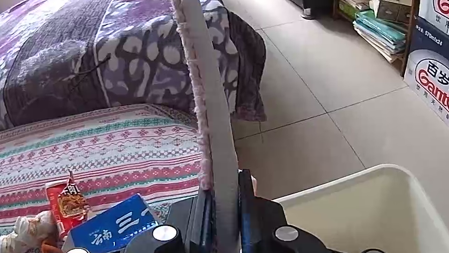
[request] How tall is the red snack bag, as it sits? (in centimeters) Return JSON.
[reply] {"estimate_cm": 4.8}
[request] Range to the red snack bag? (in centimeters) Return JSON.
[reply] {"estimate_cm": 28.9}
